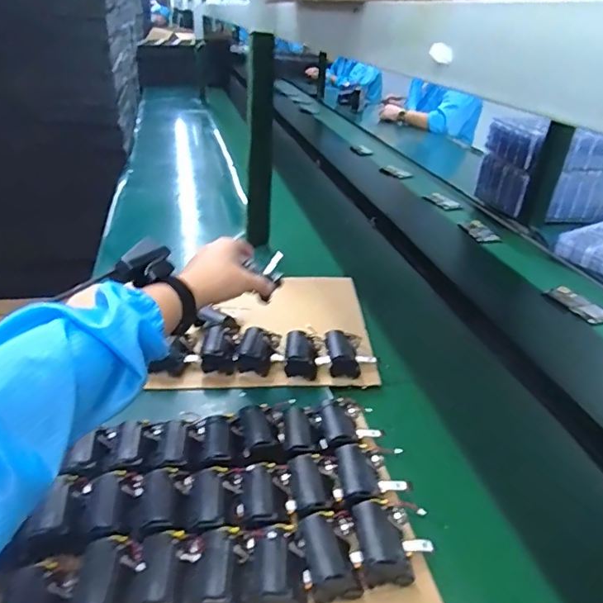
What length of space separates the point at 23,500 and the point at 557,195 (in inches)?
50.16

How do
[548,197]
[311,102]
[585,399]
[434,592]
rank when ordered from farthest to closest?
[311,102] → [548,197] → [585,399] → [434,592]

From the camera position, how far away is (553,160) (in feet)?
3.69

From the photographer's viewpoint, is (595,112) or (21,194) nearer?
(595,112)

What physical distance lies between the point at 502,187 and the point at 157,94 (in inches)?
81.75

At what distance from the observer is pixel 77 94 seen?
5.212 feet

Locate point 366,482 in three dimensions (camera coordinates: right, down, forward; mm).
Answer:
(68, 189, 499)

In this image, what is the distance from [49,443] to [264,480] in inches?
8.77

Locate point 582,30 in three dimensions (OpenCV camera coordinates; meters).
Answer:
(0.124, -0.119, 0.219)

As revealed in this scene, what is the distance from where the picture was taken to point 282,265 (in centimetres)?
114.6

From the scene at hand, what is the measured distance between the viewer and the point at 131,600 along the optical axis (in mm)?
384

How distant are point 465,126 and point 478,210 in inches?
45.45

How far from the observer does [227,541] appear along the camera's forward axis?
0.43 m

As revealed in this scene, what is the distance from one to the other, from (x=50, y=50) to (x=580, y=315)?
1.55m

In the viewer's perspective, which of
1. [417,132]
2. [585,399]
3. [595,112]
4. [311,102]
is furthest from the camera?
[311,102]

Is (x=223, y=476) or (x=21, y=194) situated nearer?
(x=223, y=476)

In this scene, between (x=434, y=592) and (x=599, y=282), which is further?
(x=599, y=282)

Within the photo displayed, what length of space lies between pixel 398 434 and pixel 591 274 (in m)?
0.70

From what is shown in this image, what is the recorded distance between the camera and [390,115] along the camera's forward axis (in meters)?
2.32

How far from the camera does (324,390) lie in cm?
67.1

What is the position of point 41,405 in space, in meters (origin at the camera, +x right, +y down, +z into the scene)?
(-0.181, 0.073, 0.329)

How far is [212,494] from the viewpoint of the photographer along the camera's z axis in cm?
47.0

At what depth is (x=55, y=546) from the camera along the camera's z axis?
1.432ft
